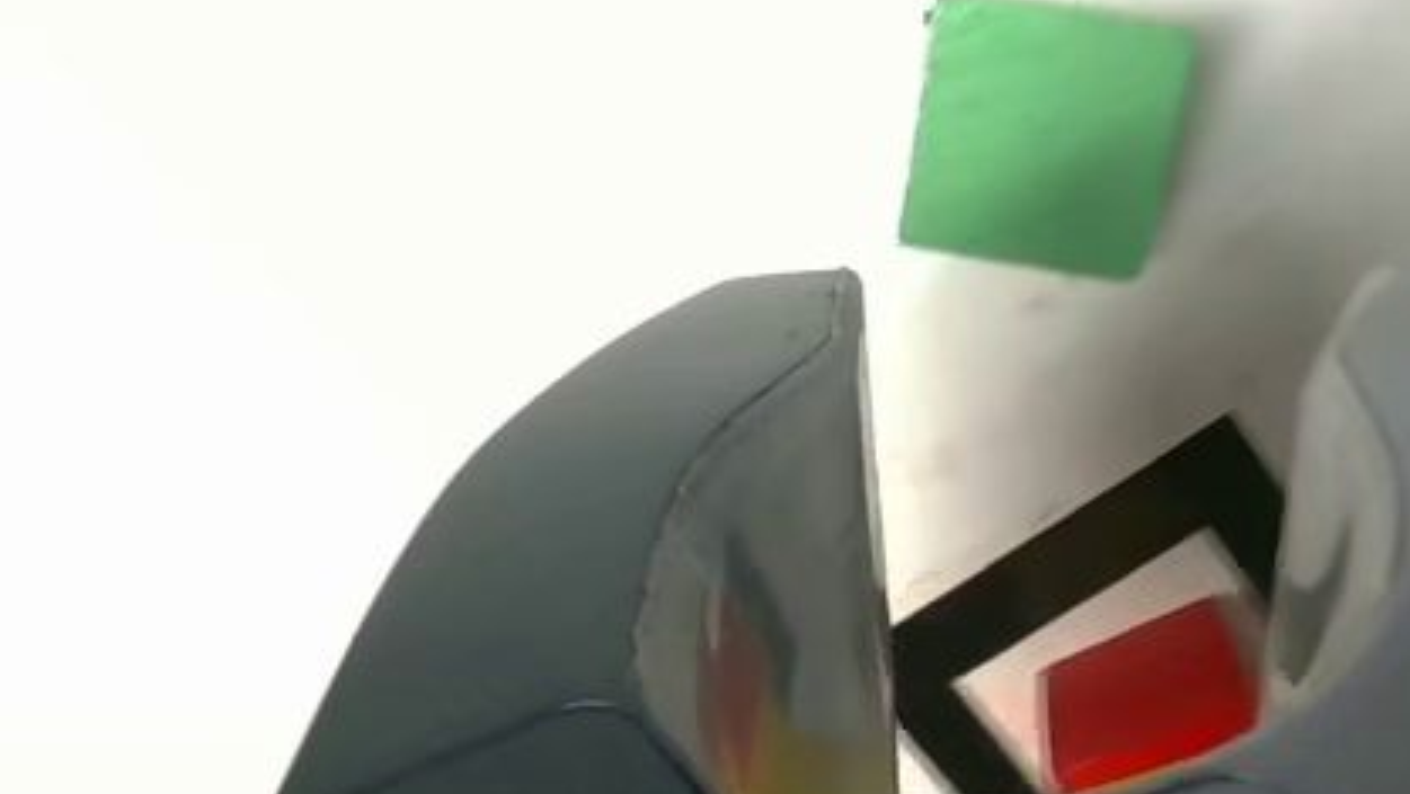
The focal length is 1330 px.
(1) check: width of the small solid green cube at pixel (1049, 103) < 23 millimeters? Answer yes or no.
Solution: No.
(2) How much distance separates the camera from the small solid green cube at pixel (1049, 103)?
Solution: About 0.205 meters.
